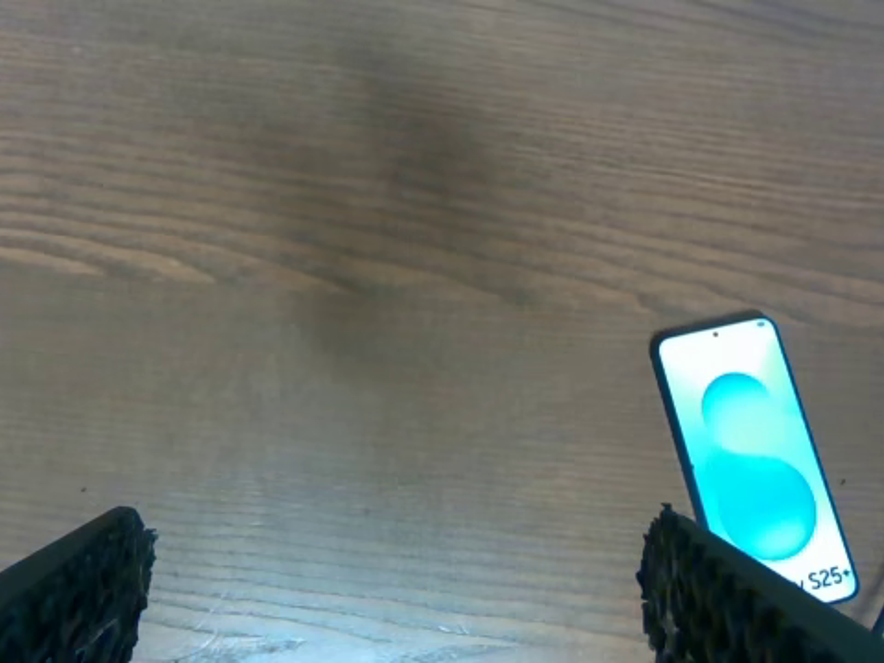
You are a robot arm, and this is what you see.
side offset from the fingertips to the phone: Right: 8 in.
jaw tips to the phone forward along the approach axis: 7 in.
